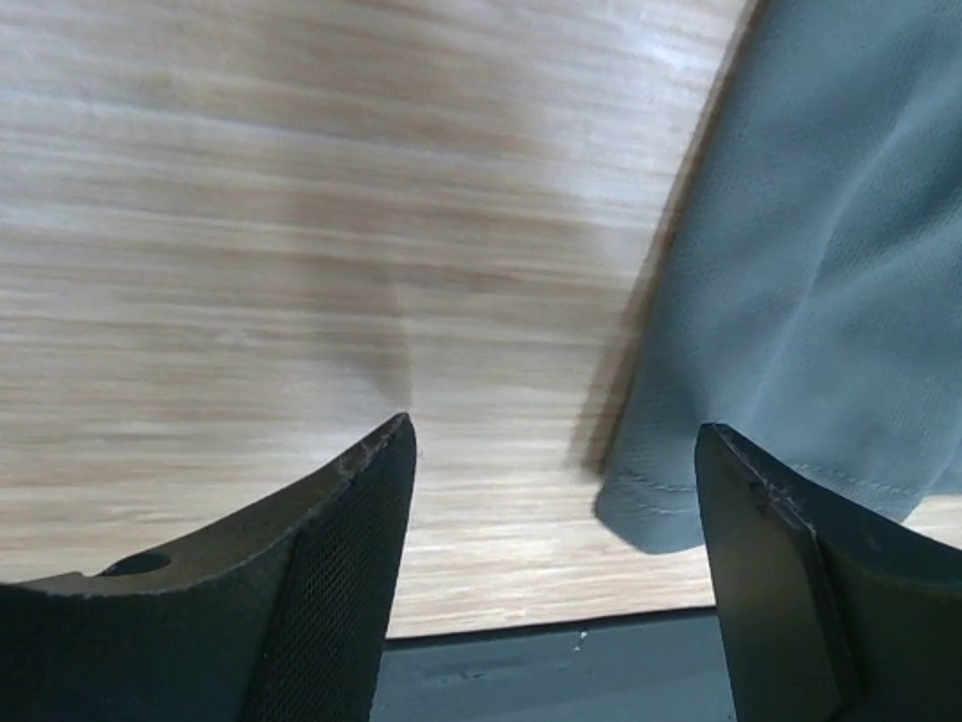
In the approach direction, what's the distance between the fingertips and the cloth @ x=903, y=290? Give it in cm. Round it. 4 centimetres
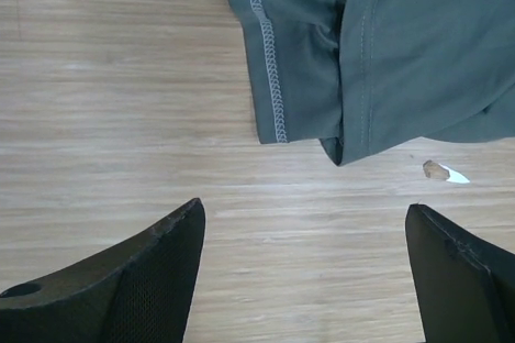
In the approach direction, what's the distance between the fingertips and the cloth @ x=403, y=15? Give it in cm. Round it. 17 centimetres
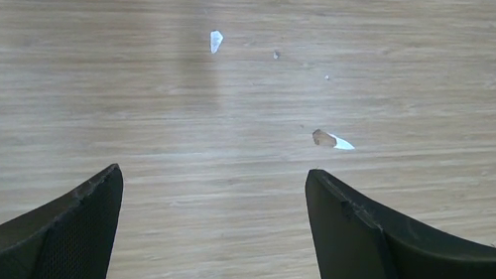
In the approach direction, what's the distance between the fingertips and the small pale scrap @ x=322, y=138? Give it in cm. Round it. 11 centimetres
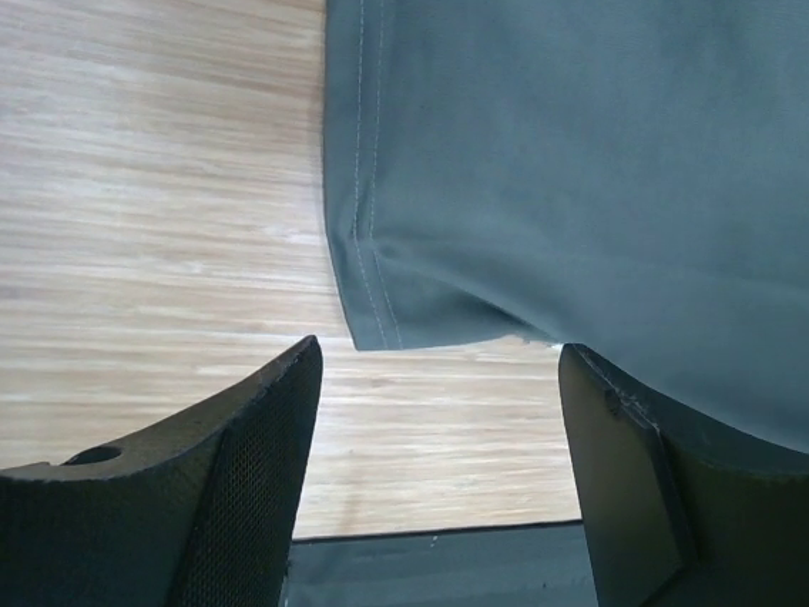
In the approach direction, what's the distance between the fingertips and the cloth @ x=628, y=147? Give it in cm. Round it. 11 centimetres
